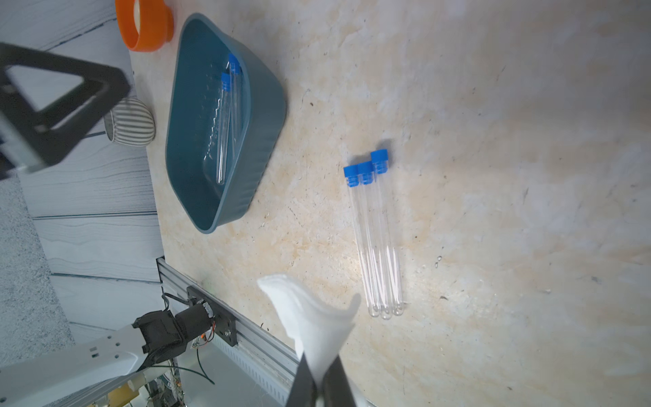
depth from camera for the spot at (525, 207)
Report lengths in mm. 168
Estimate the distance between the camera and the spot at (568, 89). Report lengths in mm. 145
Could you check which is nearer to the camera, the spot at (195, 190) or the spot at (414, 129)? spot at (414, 129)
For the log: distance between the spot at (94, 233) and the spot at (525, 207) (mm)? 823
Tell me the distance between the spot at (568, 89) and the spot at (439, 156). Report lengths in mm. 80
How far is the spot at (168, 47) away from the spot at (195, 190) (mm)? 267
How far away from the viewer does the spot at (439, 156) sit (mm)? 195
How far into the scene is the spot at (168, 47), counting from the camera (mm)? 426
